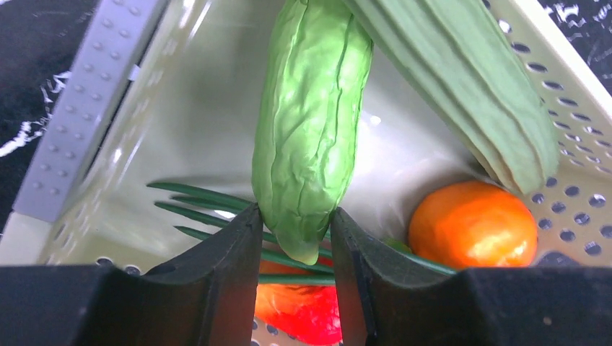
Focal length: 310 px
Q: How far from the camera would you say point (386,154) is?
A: Approximately 210 mm.
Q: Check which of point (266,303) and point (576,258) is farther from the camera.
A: Point (576,258) is farther.
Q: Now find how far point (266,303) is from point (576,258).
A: Around 214 mm, point to point.
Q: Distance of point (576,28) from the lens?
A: 217 mm from the camera.
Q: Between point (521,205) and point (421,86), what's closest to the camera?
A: I'd say point (421,86).
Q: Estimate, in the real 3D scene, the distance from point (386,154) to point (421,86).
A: About 93 mm, straight-line.
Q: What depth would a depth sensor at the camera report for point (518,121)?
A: About 142 mm.
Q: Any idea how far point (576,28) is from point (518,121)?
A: About 144 mm, straight-line.
